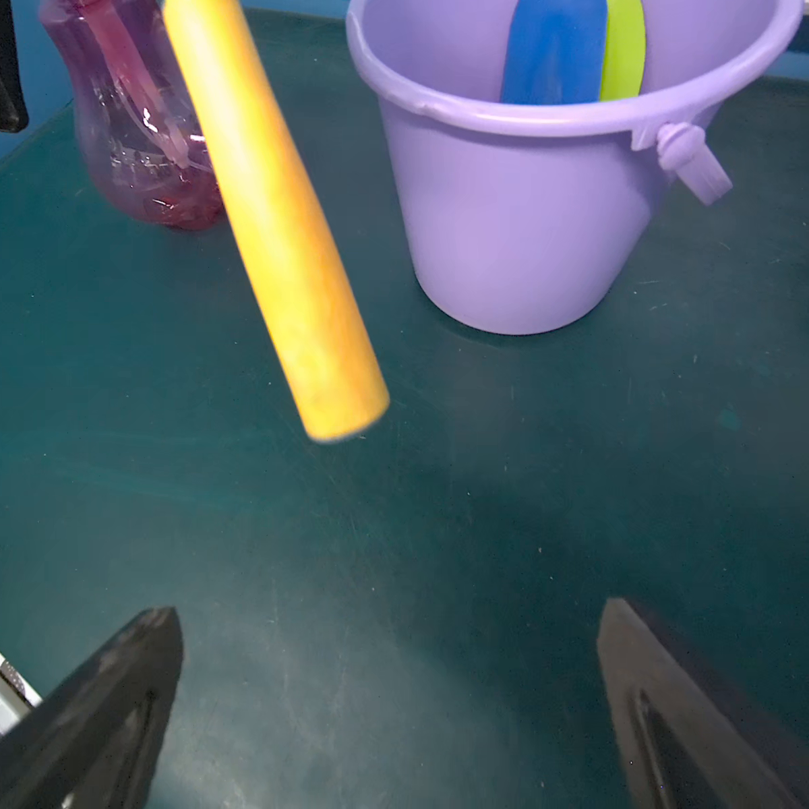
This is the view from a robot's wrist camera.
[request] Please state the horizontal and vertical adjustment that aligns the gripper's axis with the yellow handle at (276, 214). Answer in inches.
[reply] In the gripper's own frame, pointing the fingers straight at the yellow handle at (276, 214) calls for a shift of 1.2 inches to the left and 2.8 inches up.
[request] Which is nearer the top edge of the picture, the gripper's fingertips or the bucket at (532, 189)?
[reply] The bucket at (532, 189) is closer to the top edge than the gripper's fingertips.
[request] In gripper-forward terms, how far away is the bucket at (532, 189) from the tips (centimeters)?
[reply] The remaining forward travel before the fingers are even with the bucket at (532, 189) is 17.3 centimeters.
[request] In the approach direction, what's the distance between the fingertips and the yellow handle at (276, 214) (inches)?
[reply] The approach depth from the fingertips to the yellow handle at (276, 214) is about 2.4 inches.
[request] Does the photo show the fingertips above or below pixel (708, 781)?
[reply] In the photo, the fingertips are above pixel (708, 781).
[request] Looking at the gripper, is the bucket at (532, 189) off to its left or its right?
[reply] For alignment with the bucket at (532, 189), the direction of travel is right.
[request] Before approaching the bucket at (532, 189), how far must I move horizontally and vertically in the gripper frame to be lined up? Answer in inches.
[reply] The alignment correction needed for the bucket at (532, 189) in the gripper's own frame is 2.8 inches to the right and 2.7 inches up.
